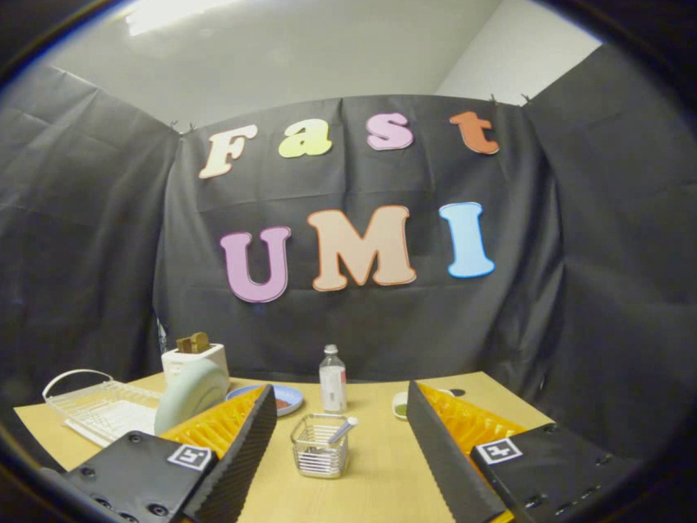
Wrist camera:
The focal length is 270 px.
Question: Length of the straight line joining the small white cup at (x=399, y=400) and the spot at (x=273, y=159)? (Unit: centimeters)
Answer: Roughly 115.2 centimeters.

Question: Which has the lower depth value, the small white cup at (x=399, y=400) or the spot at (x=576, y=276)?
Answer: The small white cup at (x=399, y=400).

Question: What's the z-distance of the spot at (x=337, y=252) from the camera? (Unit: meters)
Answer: Roughly 0.970 meters.

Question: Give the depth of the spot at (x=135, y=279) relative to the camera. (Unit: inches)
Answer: Roughly 35.0 inches.

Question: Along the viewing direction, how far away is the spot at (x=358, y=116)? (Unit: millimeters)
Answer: Roughly 1082 millimeters.

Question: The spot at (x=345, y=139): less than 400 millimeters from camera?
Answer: No.

